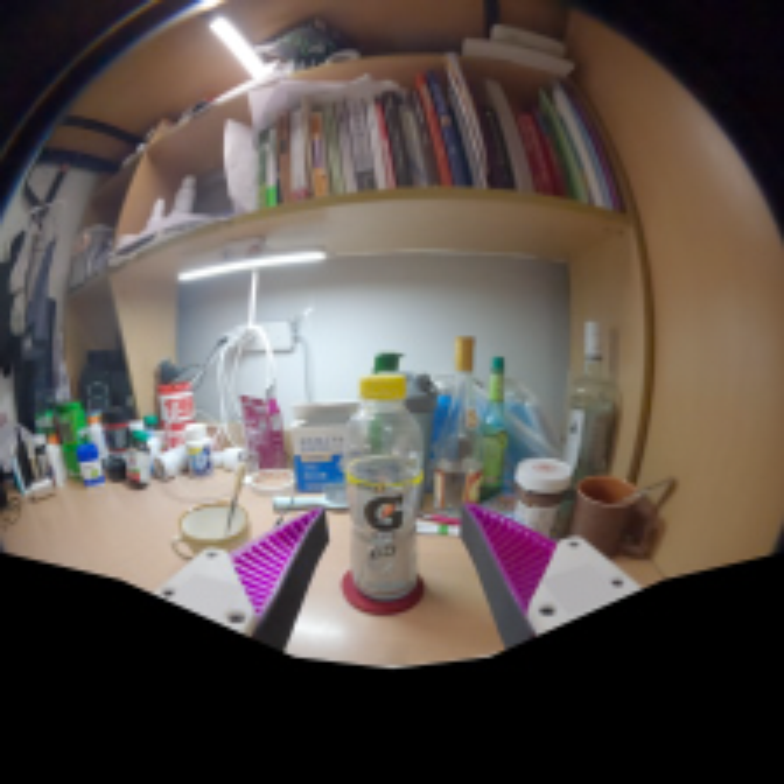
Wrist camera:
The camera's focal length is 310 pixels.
Determine whether the bottle @ (383, 456) is wider than 9 centimetres. (Y/N)
Answer: N
Camera distance of the bottle @ (383, 456) in cm? Leave out the unit.
Answer: 23.9
please estimate depth for the jar @ (540, 484)
Report lengths in cm. Leave out the unit.
Answer: 34.4
